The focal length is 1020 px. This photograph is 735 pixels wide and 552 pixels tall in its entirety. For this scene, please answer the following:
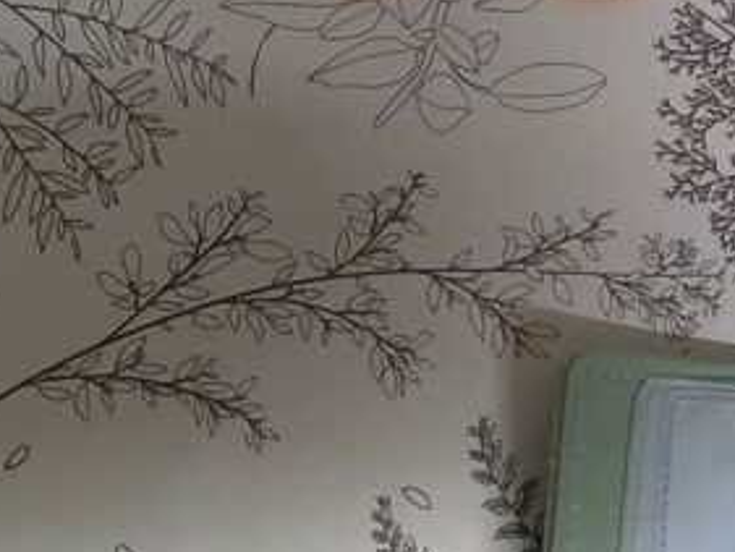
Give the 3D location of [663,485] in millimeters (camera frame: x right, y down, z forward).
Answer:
(46, 32, 155)

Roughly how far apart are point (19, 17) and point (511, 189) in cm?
7.9

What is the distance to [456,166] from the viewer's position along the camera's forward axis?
0.540 ft

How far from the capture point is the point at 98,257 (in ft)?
0.504

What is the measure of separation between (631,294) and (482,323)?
27 mm

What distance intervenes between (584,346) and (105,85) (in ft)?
0.281

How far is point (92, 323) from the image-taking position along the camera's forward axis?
0.501 feet

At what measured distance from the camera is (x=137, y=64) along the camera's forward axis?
156mm

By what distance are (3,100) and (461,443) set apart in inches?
3.37

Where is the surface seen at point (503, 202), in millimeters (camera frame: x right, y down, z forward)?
(22, -12, 166)

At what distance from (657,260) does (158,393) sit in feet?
0.275

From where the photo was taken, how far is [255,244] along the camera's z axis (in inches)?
6.21

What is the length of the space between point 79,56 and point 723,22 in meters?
0.109

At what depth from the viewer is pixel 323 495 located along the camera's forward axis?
157 millimetres

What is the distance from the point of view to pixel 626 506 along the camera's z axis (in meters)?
0.154

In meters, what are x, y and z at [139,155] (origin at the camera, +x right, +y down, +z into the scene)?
(-0.034, -0.018, 0.156)

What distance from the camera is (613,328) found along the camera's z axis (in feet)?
0.550

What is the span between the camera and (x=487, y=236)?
0.540 ft
